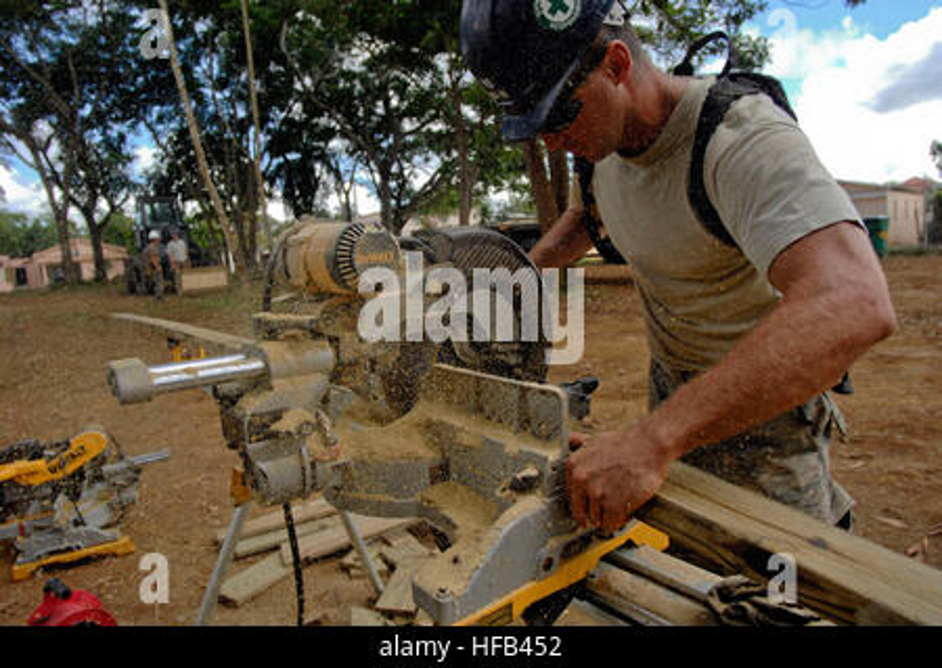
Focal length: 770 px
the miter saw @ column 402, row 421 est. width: 0.62 m.
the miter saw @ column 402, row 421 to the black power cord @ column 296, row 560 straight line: 0.38 m.
